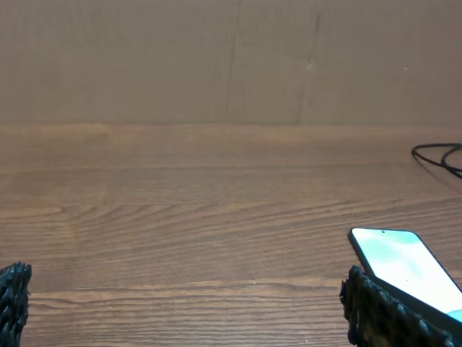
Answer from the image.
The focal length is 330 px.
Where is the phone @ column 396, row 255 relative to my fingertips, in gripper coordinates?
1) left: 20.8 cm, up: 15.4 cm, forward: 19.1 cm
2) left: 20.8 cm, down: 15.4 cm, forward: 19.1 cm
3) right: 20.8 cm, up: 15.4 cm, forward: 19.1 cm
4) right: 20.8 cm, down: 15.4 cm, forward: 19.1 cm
4
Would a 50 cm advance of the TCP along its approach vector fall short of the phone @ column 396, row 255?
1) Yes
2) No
2
